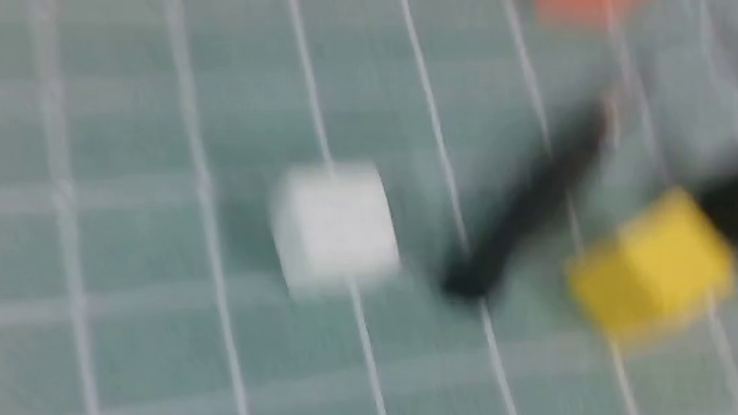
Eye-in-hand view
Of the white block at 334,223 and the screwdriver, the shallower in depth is the white block.
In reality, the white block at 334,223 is 4.2 cm wide.
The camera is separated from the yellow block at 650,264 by 32.4 cm.
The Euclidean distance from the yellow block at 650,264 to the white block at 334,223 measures 11.5 cm.
